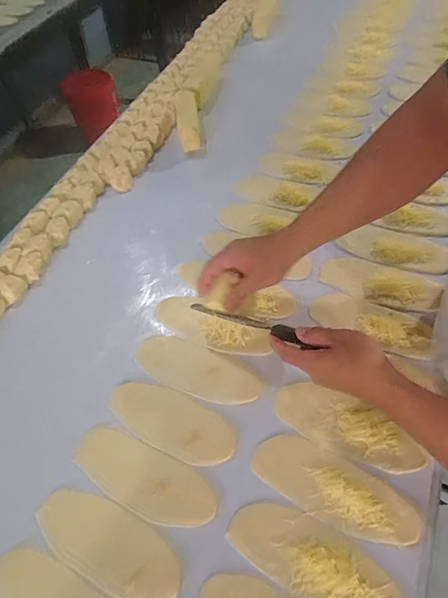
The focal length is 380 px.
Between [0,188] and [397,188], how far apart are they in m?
2.025

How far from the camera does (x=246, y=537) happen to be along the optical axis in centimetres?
42.9

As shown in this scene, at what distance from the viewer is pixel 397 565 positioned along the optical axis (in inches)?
15.66

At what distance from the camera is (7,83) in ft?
4.883

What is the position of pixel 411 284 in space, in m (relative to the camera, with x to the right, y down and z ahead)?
(0.288, -0.022, 0.583)

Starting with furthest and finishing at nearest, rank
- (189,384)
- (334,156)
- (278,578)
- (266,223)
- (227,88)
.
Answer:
(227,88), (334,156), (266,223), (189,384), (278,578)

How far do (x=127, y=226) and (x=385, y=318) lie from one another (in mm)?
476

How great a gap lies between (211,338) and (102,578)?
1.023 ft

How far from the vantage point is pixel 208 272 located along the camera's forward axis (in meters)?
0.520

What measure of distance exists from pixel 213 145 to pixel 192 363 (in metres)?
0.556

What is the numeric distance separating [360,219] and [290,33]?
3.081 ft

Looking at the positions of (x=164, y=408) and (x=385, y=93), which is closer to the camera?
(x=164, y=408)

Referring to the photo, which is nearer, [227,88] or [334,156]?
[334,156]

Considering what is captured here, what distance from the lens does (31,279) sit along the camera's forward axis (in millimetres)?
652

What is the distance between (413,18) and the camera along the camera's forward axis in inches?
39.89

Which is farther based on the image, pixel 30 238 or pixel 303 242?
pixel 30 238

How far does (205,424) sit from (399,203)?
0.373m

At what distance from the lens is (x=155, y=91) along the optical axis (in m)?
0.939

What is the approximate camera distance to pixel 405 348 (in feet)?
1.729

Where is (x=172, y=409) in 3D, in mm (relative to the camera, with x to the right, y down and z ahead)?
(-70, 151, 518)

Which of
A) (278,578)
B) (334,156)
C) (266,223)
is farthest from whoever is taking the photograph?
(334,156)

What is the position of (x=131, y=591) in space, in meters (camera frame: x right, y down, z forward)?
(-0.099, 0.314, 0.406)

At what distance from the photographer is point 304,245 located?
489mm
